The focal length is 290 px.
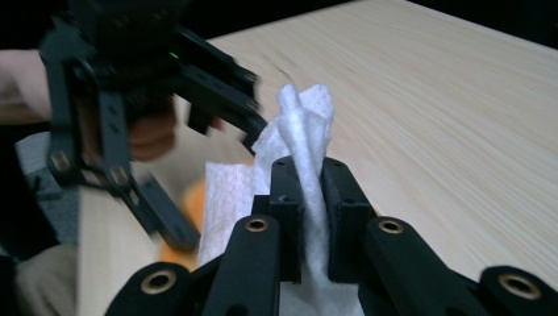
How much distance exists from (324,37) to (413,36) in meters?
0.141

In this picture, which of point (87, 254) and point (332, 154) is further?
point (332, 154)

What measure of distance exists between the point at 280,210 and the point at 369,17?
21.47 inches

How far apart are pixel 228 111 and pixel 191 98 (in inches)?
0.95

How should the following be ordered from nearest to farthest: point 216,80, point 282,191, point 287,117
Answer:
point 282,191 < point 287,117 < point 216,80

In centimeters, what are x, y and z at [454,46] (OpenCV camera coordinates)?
(25.7, -16.2, 41.5)

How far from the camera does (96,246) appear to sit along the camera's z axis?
0.749 ft

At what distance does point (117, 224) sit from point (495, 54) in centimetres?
50.0

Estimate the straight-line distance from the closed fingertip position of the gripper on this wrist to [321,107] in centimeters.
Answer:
4.8

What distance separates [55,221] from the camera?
1.049 m

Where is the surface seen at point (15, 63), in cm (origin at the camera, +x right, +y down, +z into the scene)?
(-17.6, -6.3, 19.0)

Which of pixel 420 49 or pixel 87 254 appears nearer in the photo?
pixel 87 254

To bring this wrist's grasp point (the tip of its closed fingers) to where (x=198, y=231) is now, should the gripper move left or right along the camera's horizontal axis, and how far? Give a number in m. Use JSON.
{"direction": "left", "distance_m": 0.040}

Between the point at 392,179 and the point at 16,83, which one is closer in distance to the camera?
the point at 16,83

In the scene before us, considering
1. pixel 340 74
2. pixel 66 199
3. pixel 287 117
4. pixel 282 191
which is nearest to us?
pixel 282 191

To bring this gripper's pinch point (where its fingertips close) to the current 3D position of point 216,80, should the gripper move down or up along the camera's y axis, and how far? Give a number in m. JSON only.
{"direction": "up", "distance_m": 0.053}

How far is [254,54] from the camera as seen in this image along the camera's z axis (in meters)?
0.450

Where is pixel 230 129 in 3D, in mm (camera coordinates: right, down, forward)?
(-53, -32, 321)

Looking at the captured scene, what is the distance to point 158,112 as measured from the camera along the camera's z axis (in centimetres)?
19.0

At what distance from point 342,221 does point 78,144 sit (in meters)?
0.127

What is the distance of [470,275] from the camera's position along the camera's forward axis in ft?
0.620

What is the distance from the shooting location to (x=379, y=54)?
1.366 feet

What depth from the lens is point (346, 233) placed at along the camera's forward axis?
7.4 cm

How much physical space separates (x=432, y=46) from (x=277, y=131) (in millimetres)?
405

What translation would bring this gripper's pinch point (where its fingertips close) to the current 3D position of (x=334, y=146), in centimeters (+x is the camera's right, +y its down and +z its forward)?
(4.7, -1.8, 17.4)

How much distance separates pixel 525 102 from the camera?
1.027 ft

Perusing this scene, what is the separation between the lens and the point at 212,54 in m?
0.179
